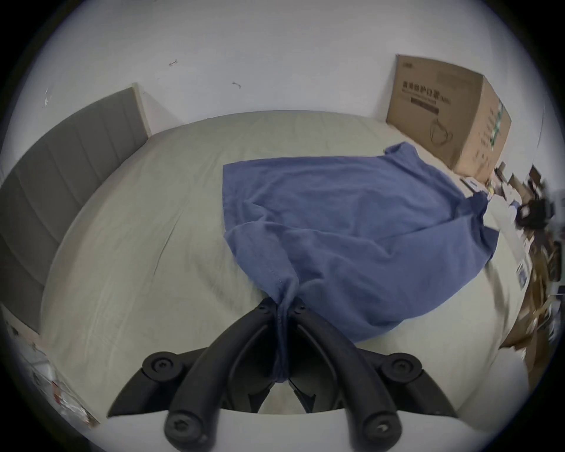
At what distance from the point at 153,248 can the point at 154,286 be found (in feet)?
0.218

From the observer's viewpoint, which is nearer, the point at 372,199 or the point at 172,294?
the point at 172,294

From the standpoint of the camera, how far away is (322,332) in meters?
0.064

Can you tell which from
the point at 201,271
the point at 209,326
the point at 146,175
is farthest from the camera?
the point at 146,175

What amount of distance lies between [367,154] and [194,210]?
0.444 metres

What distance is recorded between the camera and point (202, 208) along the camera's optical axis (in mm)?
260

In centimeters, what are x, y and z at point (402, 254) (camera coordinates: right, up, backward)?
(15.7, -3.6, -18.3)

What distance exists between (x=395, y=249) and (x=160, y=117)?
1.201m

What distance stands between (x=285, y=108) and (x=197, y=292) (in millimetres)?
955

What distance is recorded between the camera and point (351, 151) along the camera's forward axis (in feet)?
1.334

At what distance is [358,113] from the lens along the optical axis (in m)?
0.804

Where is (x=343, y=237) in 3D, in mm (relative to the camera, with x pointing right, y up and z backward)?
(75, -14, -197)

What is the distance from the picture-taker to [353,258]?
0.180m

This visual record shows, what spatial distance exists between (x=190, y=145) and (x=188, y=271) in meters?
0.469

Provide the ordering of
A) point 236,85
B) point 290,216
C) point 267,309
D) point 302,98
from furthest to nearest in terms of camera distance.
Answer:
point 302,98, point 236,85, point 290,216, point 267,309

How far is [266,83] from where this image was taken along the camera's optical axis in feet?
2.155

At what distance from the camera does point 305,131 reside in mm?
498

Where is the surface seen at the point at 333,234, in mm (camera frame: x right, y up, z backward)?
(63, -9, -201)

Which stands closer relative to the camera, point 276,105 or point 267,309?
point 267,309

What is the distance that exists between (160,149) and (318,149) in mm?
583

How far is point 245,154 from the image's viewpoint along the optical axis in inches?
15.13

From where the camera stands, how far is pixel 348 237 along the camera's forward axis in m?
0.198
